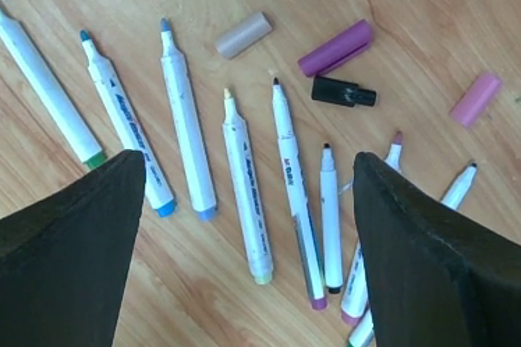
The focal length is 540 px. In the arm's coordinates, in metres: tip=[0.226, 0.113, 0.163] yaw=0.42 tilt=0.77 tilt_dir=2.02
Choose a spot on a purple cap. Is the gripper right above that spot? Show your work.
Purple cap: pixel (355, 38)
Spot straight below the gripper: (265, 105)
Offset right in the image ≈ 0.047 m
Offset up in the image ≈ 0.037 m
Image right, in the arm's axes = (cos(yaw), sin(yaw)) = (cos(0.42), sin(0.42)) = (0.913, 0.408)
Image up, in the arm's axes = (-sin(yaw), cos(yaw)) = (-0.408, 0.913)
Move = offset right · image right + offset up · image up = 0.047 · (0.913, 0.408) + 0.037 · (-0.408, 0.913) = (0.028, 0.053) m
New position = tip + move = (0.226, 0.113) + (0.028, 0.053) = (0.254, 0.166) m
Length of the move = √(0.028² + 0.053²) = 0.060 m
Lined up (within 0.02 m)? 0.060 ≥ 0.02, so no
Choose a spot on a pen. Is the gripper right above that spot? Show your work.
Pen: pixel (112, 92)
Spot straight below the gripper: (265, 105)
Offset right in the image ≈ -0.083 m
Offset up in the image ≈ 0.008 m
Image right, in the arm's axes = (cos(yaw), sin(yaw)) = (cos(0.42), sin(0.42)) = (0.913, 0.408)
Image up, in the arm's axes = (-sin(yaw), cos(yaw)) = (-0.408, 0.913)
Move = offset right · image right + offset up · image up = -0.083 · (0.913, 0.408) + 0.008 · (-0.408, 0.913) = (-0.079, -0.027) m
New position = tip + move = (0.226, 0.113) + (-0.079, -0.027) = (0.147, 0.086) m
Length of the move = √((-0.079)² + (-0.027)²) = 0.083 m
Lined up (within 0.02 m)? 0.083 ≥ 0.02, so no
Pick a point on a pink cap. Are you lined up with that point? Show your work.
Pink cap: pixel (474, 103)
Spot straight below the gripper: (265, 105)
Offset right in the image ≈ 0.111 m
Offset up in the image ≈ 0.003 m
Image right, in the arm's axes = (cos(yaw), sin(yaw)) = (cos(0.42), sin(0.42)) = (0.913, 0.408)
Image up, in the arm's axes = (-sin(yaw), cos(yaw)) = (-0.408, 0.913)
Move = offset right · image right + offset up · image up = 0.111 · (0.913, 0.408) + 0.003 · (-0.408, 0.913) = (0.100, 0.048) m
New position = tip + move = (0.226, 0.113) + (0.100, 0.048) = (0.326, 0.161) m
Length of the move = √(0.100² + 0.048²) = 0.111 m
Lined up (within 0.02 m)? 0.111 ≥ 0.02, so no
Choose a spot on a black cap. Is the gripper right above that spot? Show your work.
Black cap: pixel (335, 92)
Spot straight below the gripper: (265, 105)
Offset right in the image ≈ 0.037 m
Offset up in the image ≈ 0.009 m
Image right, in the arm's axes = (cos(yaw), sin(yaw)) = (cos(0.42), sin(0.42)) = (0.913, 0.408)
Image up, in the arm's axes = (-sin(yaw), cos(yaw)) = (-0.408, 0.913)
Move = offset right · image right + offset up · image up = 0.037 · (0.913, 0.408) + 0.009 · (-0.408, 0.913) = (0.030, 0.023) m
New position = tip + move = (0.226, 0.113) + (0.030, 0.023) = (0.256, 0.136) m
Length of the move = √(0.030² + 0.023²) = 0.038 m
Lined up (within 0.02 m)? 0.038 ≥ 0.02, so no
